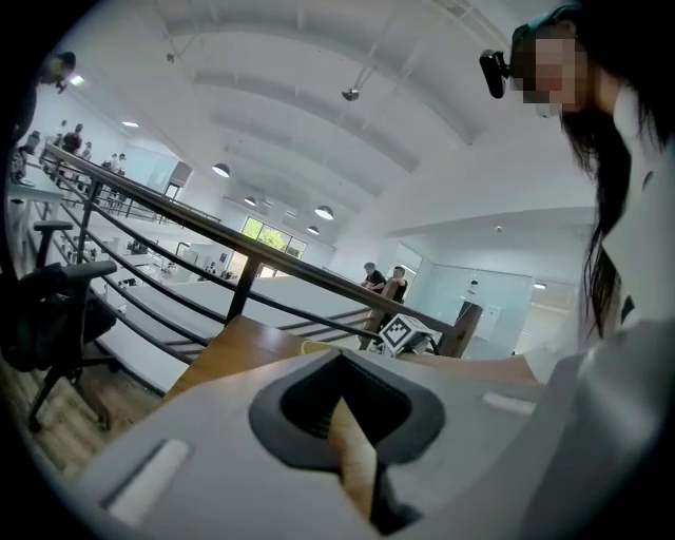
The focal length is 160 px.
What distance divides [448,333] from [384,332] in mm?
1147

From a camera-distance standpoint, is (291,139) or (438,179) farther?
(291,139)

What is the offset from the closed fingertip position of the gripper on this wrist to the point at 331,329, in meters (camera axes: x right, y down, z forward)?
(-0.124, 0.817, 2.203)

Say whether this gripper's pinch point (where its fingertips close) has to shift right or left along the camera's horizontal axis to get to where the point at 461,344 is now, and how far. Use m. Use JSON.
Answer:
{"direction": "right", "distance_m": 1.039}

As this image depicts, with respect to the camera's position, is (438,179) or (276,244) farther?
(276,244)

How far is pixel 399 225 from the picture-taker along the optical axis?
104.37 inches

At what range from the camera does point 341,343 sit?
2.333 metres

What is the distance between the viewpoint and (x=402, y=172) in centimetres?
295.4

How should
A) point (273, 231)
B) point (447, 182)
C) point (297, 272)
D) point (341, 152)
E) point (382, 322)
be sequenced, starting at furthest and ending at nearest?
point (273, 231), point (341, 152), point (382, 322), point (447, 182), point (297, 272)

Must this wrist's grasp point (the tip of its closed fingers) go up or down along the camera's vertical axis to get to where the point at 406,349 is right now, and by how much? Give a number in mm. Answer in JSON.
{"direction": "down", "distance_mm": 109}

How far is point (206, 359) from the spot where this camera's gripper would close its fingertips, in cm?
38.3

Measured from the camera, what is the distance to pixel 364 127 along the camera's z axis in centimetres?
231.2

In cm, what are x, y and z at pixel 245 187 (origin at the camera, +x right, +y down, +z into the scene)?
(-373.0, -336.2, 534.3)

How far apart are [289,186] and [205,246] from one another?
3.999m

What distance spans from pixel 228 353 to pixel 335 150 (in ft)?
13.225

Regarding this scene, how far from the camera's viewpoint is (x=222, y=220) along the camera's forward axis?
519.1 centimetres

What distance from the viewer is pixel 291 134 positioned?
297.0 centimetres

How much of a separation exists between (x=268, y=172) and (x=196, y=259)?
4.111m

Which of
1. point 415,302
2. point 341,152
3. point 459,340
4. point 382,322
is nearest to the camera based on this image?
point 459,340

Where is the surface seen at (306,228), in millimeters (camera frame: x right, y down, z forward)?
(-1337, -1765, 6247)

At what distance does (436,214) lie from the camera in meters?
1.878

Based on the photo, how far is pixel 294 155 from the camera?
3.570 meters

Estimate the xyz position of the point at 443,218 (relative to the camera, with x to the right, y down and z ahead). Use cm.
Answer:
(129.7, -66.3, 172.9)

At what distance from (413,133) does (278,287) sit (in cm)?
325.2

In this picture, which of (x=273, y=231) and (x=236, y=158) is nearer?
(x=236, y=158)

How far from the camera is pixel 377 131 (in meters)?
2.306

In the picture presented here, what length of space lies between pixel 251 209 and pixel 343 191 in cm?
388.1
